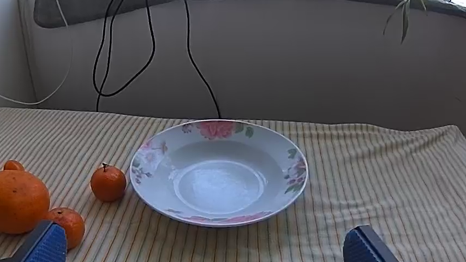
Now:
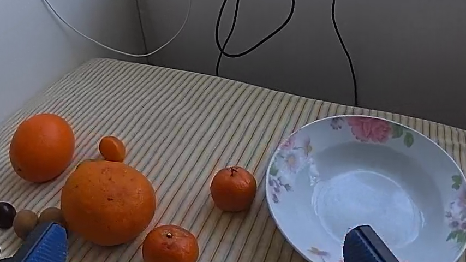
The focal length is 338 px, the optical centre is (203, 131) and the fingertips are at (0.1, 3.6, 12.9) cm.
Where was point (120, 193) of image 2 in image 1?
[21, 187]
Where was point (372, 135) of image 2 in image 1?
[218, 134]
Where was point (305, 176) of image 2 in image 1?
[163, 167]
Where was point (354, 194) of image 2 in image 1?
[207, 177]
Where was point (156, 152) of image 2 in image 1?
[48, 170]
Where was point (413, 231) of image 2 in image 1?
[258, 193]
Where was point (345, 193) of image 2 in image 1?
[199, 177]
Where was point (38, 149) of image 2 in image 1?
out of view
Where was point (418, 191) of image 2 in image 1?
[261, 167]
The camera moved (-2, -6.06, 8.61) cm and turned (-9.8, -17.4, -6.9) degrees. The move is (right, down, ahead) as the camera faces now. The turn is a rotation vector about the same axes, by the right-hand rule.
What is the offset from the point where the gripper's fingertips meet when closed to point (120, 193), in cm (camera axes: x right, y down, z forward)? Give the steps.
Same point in image 1: (21, 187)
Lens distortion: significant, but it mostly cancels in the depth
Corrected for the turn = (21, 187) rotated by (9.8, 17.4, 6.9) degrees = (137, 112)
Shift in y = 112 − 193 = -81 px
Pixels from centre = 112 − 131 = -19 px
Depth = (focal length × move down − pixels from centre × move ahead) / shift = (338 × (-6.06) − (-19) × 8.61) / (-81) = (-2048.28 − (-163.59)) / (-81) = -1884.69 / (-81) = 23.3 cm
Right of the camera ≈ -5.9 cm
Down from the camera ≈ 4.4 cm
Offset = (right, down, depth) − fingertips = (-5.9, 4.4, 23.3) − (0.1, 3.6, 12.9) = (-6.0, 0.8, 10.4) cm
Between the fingers? no
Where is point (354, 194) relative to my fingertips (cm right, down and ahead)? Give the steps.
Same point in image 1: (207, 177)
Lens distortion: too large to triangulate
Estimated depth ≈ 26.4 cm
Right of the camera ≈ 12.9 cm
Down from the camera ≈ 5.4 cm
Offset = (right, down, depth) − fingertips = (12.9, 5.4, 26.4) − (0.1, 3.6, 12.9) = (12.8, 1.8, 13.5) cm
Between the fingers? no
